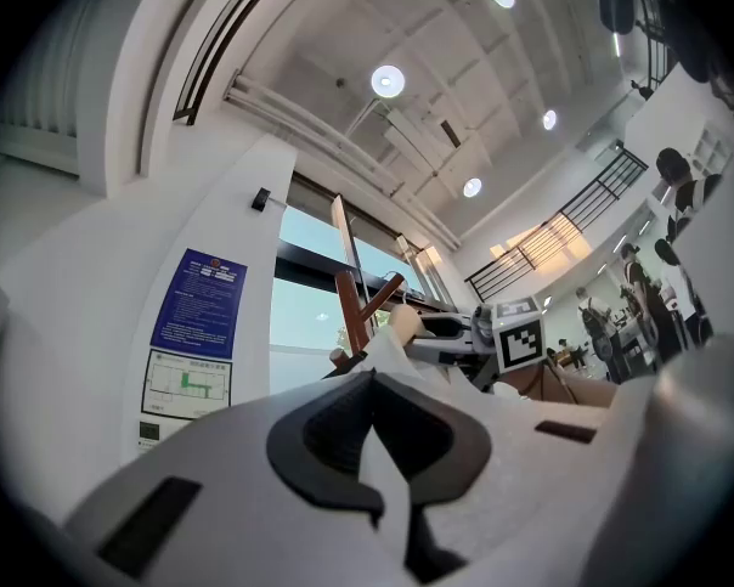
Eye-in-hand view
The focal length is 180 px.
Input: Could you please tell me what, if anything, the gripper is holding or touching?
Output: Apparently a thin, pale piece of material
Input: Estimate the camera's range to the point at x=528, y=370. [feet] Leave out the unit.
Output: 0.7
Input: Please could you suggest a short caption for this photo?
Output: Gripper's view of a bright, busy indoor space
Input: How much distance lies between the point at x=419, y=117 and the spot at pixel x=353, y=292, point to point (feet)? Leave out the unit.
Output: 13.5
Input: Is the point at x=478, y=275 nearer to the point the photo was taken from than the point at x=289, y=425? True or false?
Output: False
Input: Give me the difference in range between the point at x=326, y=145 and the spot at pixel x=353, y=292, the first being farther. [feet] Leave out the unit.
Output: 6.7
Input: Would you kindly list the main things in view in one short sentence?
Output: In view are black gripper jaws, a black-and-white marker, a blue wall poster, a framed plan, tall windows, round ceiling lights, a railing and several people.
